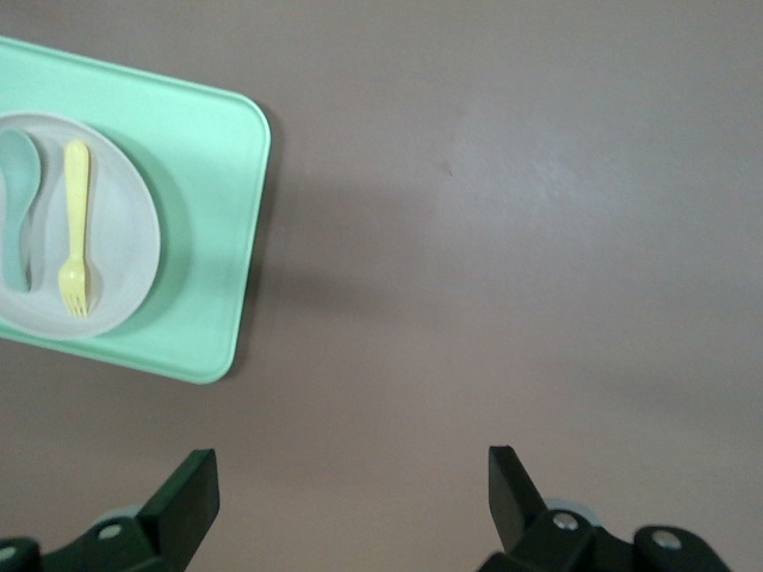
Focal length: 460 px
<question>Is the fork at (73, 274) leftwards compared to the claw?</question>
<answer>Yep</answer>
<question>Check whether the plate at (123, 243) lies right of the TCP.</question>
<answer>Nope</answer>
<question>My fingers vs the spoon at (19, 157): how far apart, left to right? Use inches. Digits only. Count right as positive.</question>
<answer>-12.1</answer>
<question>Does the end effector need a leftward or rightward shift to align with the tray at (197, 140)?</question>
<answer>left</answer>
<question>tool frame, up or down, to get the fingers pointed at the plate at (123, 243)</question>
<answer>up</answer>
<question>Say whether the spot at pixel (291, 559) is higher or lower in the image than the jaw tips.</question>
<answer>Lower</answer>
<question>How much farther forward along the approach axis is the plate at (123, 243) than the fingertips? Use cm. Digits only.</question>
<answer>27.0</answer>
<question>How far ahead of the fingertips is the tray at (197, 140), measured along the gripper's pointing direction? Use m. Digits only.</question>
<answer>0.257</answer>
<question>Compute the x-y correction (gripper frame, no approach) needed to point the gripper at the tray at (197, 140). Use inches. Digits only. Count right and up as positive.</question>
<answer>-5.9, 6.3</answer>
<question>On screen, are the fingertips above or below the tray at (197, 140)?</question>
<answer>Below</answer>
